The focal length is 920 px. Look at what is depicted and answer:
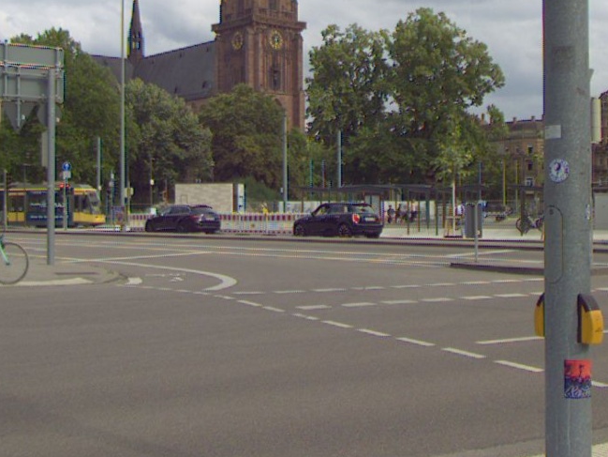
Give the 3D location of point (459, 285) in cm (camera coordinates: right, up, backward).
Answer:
(227, -79, -1375)

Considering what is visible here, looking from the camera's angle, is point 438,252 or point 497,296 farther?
point 438,252

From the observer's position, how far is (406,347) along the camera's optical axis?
8345 millimetres

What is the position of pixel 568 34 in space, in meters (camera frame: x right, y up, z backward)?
(1.05, 0.75, -3.71)

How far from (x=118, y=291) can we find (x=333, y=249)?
1308cm

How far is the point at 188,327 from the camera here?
9.31 m

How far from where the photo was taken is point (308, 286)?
1324 centimetres

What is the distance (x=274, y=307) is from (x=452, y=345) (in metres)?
2.92

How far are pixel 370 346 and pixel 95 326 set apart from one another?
9.19ft

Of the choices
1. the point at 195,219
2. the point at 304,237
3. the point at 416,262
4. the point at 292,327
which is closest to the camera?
the point at 292,327

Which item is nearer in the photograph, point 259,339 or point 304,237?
point 259,339

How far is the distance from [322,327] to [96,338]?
7.71 ft

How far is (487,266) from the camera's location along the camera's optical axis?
58.0ft

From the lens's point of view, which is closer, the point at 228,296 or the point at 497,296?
the point at 228,296

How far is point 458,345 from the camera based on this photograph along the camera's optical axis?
854cm

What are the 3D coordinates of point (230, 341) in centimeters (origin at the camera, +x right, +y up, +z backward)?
(-68, -99, -856)

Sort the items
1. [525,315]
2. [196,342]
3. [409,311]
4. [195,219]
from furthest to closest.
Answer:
[195,219]
[409,311]
[196,342]
[525,315]

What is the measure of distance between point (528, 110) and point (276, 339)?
5282mm

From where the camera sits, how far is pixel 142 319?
32.0 feet

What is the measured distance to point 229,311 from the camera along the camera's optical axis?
10573 mm

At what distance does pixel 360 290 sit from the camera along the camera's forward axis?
12966 millimetres

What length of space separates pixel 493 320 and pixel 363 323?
148 cm

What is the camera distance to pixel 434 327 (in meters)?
9.63
